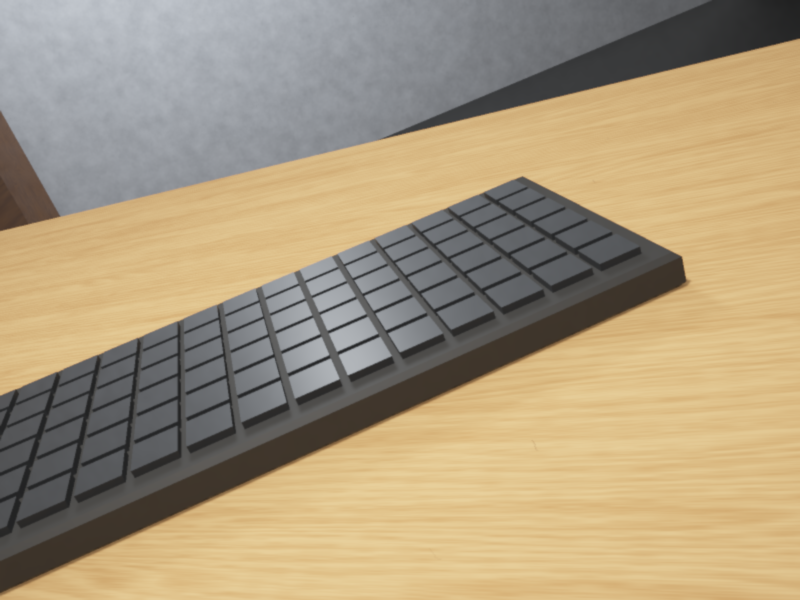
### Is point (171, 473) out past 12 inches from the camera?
no

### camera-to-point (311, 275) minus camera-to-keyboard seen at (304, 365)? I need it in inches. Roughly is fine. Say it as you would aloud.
three inches

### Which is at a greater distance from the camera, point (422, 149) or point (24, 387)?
point (422, 149)

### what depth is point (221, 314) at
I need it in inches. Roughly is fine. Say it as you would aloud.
thirteen inches

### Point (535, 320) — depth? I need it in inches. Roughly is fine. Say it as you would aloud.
ten inches

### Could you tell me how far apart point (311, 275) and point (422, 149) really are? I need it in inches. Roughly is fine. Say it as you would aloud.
eight inches

